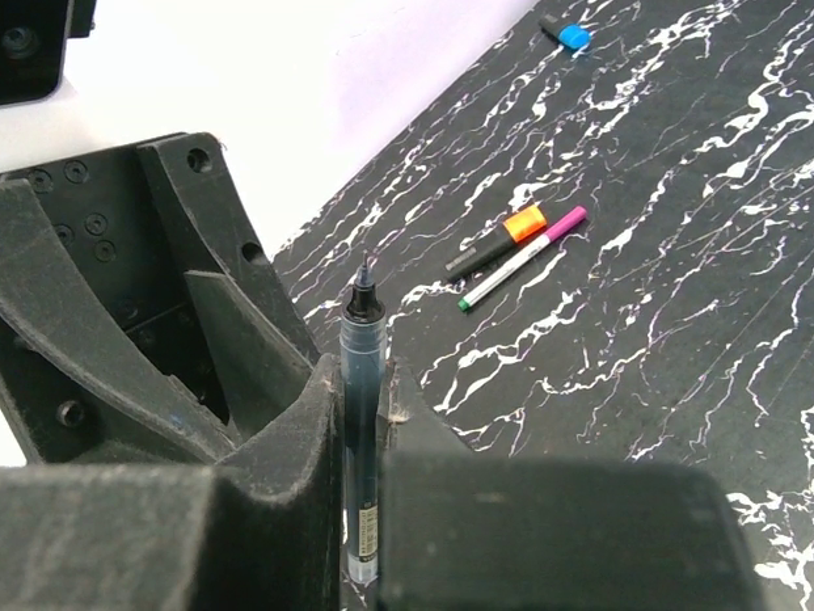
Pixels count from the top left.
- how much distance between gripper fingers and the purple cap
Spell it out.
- Sixteen inches
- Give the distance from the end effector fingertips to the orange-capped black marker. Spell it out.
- Sixteen inches
